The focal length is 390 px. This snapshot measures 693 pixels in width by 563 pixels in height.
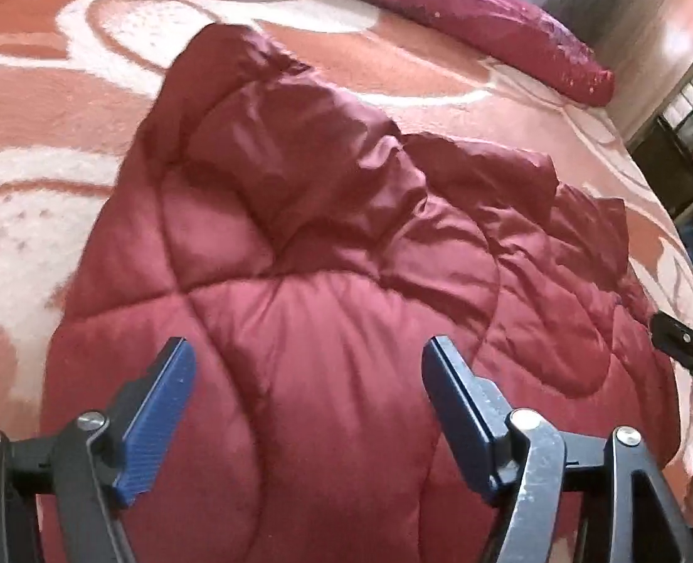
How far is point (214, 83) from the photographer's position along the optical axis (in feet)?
0.555

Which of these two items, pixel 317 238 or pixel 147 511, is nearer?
pixel 147 511

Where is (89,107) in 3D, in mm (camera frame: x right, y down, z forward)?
(-226, -151, 263)

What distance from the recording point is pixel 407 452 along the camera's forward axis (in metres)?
0.134

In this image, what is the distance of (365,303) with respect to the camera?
167 millimetres

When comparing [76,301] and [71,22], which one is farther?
[71,22]

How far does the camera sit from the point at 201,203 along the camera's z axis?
160 mm

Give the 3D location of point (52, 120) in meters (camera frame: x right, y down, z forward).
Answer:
(-0.252, -0.134, 0.241)

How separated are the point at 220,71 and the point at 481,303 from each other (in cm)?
17.7

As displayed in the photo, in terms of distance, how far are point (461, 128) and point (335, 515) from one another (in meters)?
0.473

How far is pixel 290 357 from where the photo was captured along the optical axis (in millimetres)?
138

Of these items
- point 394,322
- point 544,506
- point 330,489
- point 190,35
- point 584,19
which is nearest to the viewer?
point 544,506

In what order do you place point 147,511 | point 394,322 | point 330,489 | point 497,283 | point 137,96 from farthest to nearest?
1. point 137,96
2. point 497,283
3. point 394,322
4. point 330,489
5. point 147,511

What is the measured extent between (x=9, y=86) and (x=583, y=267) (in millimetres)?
532

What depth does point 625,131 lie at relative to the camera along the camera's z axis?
1.542 m

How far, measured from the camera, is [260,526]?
0.362 feet

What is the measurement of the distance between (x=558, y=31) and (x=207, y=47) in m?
1.085

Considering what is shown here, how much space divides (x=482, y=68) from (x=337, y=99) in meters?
0.629

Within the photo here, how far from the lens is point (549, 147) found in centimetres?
56.7

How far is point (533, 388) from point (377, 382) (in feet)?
0.273

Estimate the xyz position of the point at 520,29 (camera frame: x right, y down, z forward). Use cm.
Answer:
(44.0, -58.3, 71.8)

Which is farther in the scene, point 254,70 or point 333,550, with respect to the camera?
point 254,70

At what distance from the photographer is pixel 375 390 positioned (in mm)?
140
